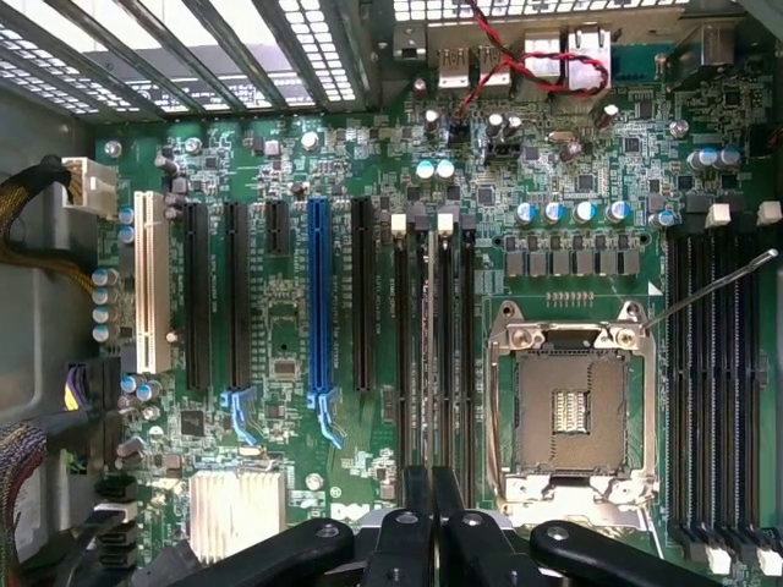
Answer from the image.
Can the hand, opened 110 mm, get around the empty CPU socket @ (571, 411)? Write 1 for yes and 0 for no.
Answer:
1
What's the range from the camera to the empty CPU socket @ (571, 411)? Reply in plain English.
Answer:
Somewhere near 223 mm.
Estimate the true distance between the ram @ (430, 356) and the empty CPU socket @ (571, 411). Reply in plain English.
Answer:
Close to 71 mm.
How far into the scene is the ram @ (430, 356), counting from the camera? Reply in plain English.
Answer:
It's 221 mm away.
